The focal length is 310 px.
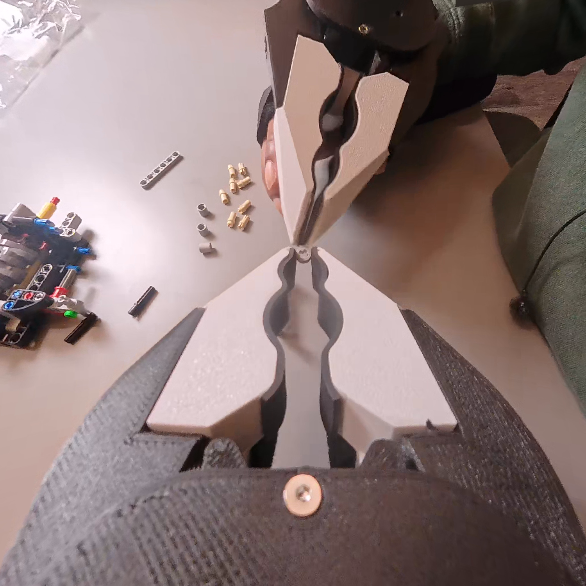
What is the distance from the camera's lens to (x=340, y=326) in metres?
0.090

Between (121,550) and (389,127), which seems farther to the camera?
(389,127)

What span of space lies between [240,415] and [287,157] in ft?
0.398

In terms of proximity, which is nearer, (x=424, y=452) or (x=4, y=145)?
(x=424, y=452)

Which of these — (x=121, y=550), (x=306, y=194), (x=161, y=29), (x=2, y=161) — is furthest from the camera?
(x=161, y=29)

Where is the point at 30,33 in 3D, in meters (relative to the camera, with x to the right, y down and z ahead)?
(-0.314, -0.311, 0.378)

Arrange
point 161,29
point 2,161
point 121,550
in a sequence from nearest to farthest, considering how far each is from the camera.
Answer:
point 121,550 < point 2,161 < point 161,29

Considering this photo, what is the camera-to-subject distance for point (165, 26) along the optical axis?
1.311 feet

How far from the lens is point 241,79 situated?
13.34 inches

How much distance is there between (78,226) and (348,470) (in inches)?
11.01

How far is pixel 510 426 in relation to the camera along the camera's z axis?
0.210 feet

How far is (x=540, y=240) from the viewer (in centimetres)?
18.8

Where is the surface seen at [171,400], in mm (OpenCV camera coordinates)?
(-26, 23, 71)

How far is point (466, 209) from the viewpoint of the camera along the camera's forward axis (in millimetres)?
241

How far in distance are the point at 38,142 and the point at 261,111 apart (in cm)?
26.0

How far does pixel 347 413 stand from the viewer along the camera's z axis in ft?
0.229

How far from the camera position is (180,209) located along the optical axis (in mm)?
265

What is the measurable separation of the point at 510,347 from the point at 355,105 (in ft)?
0.563

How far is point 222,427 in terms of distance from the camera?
0.216 feet

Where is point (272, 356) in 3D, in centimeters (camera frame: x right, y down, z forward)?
(-0.5, 1.6, 8.1)

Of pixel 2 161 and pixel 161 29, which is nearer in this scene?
pixel 2 161

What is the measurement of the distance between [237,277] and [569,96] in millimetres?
256
